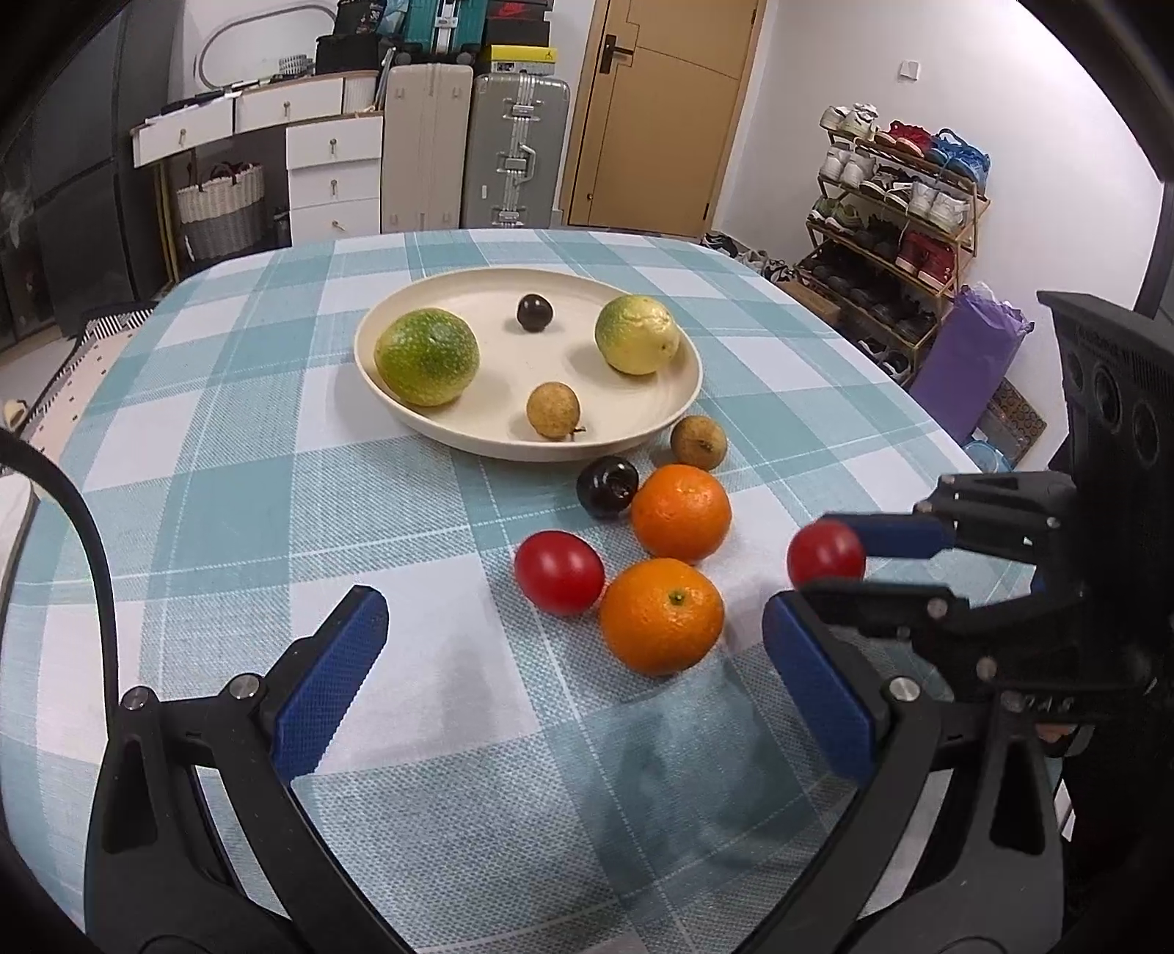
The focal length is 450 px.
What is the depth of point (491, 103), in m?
1.486
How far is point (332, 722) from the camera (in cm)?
7.1
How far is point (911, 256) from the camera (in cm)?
132.2
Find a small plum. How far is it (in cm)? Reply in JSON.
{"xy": [534, 312], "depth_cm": 33.4}
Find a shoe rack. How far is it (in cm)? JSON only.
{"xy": [896, 213], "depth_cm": 130.2}
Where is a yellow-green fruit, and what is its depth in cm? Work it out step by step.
Position in the image: (637, 334)
Edges: (614, 298), (658, 371)
Apparent size = √((658 − 614)² + (371 − 298)²) = 85 px
Physical size ≈ 5.9 cm
Distance from the camera = focal length × physical size / apparent size = 450 × 5.9 / 85 = 31.2 cm
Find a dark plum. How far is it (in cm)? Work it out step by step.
Position in the image: (606, 486)
Edges: (591, 516), (621, 457)
Apparent size = √((621 − 591)² + (516 − 457)²) = 66 px
Physical size ≈ 3.2 cm
Distance from the camera = focal length × physical size / apparent size = 450 × 3.2 / 66 = 21.8 cm
